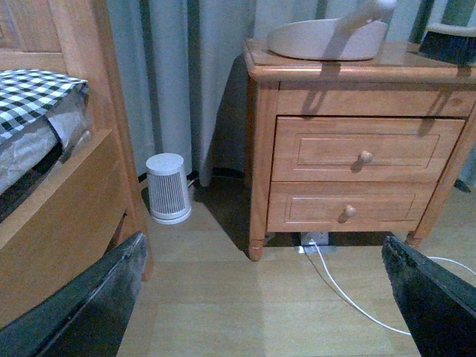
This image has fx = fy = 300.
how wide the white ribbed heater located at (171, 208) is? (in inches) 4.5 in
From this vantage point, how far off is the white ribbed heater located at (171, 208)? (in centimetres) 89.6 cm
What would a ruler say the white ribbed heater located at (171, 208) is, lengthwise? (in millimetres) 213 mm
